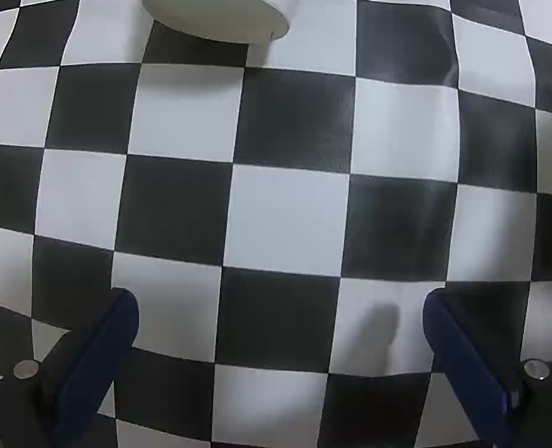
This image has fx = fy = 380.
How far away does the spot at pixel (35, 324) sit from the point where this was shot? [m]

The distance from the camera to the spot at pixel (35, 324) is 0.142m.

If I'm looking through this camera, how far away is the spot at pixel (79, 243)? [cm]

Measured from the camera, the spot at pixel (79, 243) is 14.1cm away.

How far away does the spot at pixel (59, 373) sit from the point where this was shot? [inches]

The range from the camera to the spot at pixel (59, 373) is 2.9in.

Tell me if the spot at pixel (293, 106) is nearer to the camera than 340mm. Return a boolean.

true

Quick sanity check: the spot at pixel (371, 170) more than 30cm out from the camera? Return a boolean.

false

